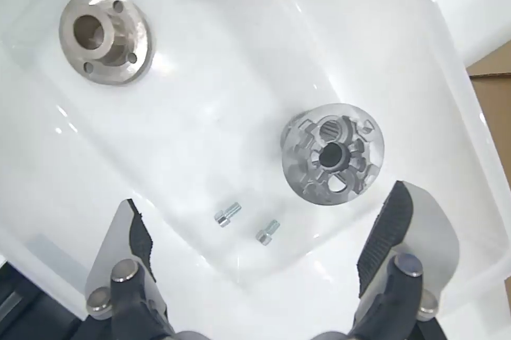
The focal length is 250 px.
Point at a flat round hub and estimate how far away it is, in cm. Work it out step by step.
Pixel: (124, 31)
Opposite edges: (59, 36), (151, 36)
Size in pixels = 151 - 59 = 92 px
Real size ≈ 5.4 cm
Distance from the camera = focal length * real size / size in pixels = 250 * 5.4 / 92 = 14.7 cm
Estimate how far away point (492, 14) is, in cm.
17.8
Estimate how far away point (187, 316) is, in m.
0.246
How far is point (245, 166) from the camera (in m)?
0.206
